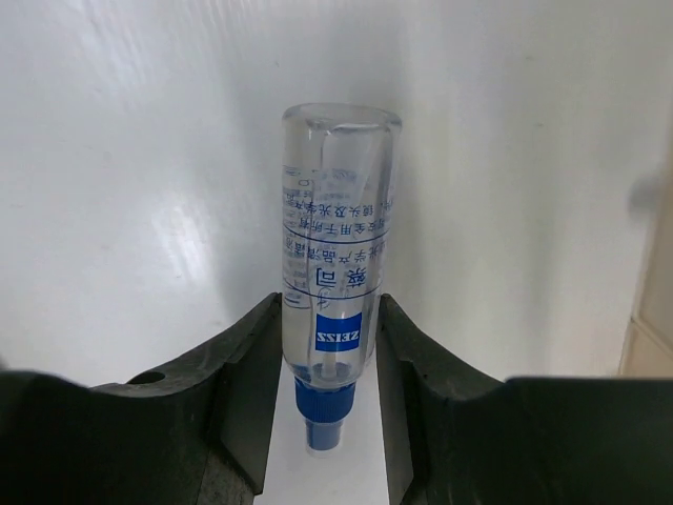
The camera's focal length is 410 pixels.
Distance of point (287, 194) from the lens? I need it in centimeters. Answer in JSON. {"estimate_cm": 11.0}
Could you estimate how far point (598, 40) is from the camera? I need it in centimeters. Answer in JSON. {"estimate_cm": 14.4}
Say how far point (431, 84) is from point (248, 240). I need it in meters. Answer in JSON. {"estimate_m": 0.095}
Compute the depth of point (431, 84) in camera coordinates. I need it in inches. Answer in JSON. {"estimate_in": 5.8}
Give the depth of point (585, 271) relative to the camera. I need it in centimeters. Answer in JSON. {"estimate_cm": 19.0}
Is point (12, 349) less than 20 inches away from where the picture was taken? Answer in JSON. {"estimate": true}
